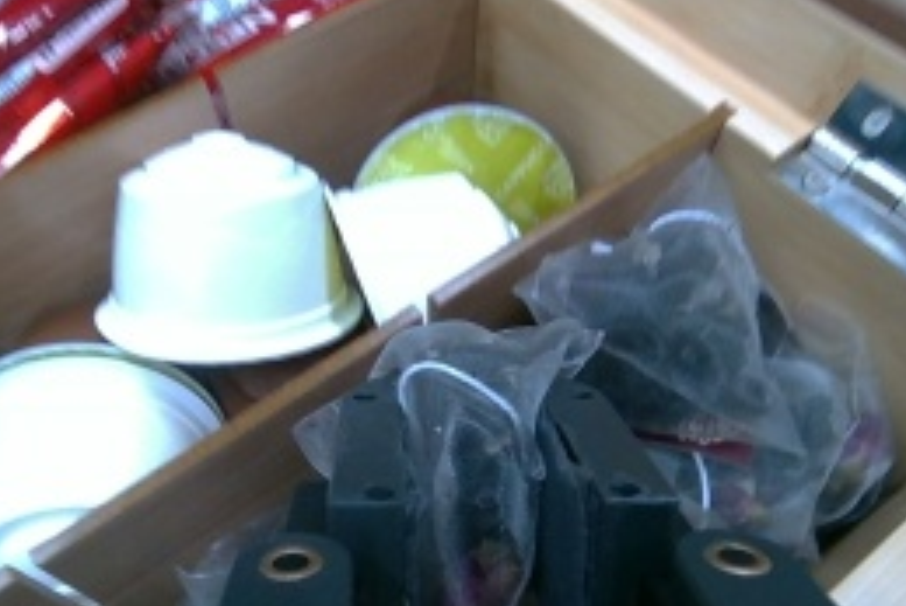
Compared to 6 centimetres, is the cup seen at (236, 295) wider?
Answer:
No
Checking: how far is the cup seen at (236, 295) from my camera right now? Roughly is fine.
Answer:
From where the picture was taken, the cup seen at (236, 295) is about 14 centimetres away.
